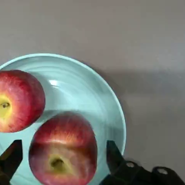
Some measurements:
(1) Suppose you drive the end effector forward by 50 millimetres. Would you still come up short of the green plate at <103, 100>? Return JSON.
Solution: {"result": false}
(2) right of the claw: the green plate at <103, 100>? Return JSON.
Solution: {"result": true}
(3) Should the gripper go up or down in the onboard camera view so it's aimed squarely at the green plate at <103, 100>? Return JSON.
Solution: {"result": "up"}
